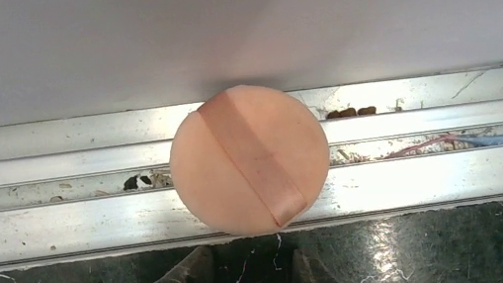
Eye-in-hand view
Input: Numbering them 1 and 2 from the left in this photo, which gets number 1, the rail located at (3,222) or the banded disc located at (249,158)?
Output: The rail
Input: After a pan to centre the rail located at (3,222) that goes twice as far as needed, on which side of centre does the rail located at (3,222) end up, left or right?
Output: Right
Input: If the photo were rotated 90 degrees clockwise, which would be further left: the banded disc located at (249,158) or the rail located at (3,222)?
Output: The rail
